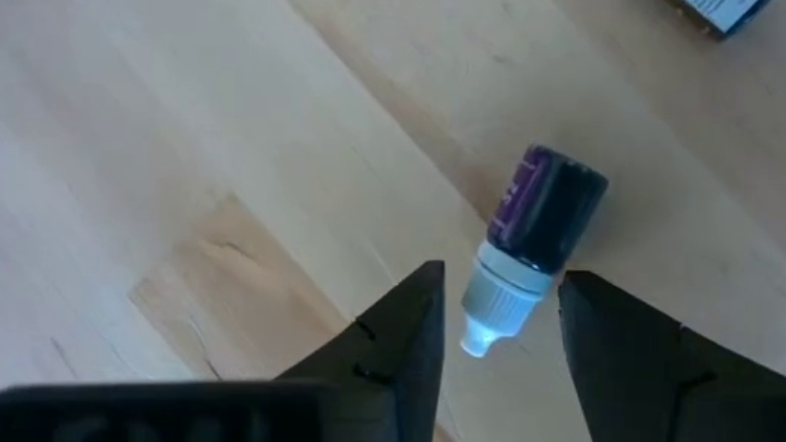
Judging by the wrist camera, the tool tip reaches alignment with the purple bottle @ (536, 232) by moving up.
